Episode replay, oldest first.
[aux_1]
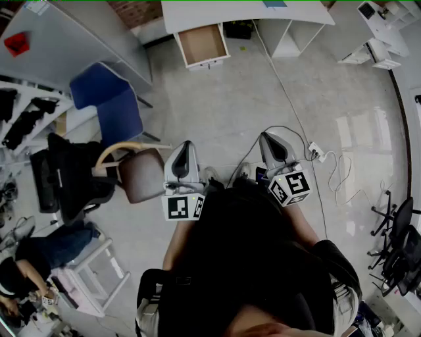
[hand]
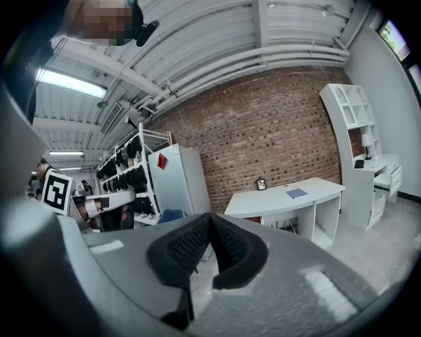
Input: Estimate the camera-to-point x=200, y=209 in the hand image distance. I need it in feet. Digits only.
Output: 3.8
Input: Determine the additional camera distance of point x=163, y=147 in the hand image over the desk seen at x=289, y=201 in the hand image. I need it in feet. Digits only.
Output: 3.4
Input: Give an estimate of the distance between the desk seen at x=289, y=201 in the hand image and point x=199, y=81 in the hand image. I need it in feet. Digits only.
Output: 6.1
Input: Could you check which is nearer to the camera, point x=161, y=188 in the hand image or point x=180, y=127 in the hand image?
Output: point x=161, y=188 in the hand image
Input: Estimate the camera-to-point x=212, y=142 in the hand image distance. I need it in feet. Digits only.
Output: 4.9
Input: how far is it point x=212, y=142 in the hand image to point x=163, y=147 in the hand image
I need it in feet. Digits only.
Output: 3.1
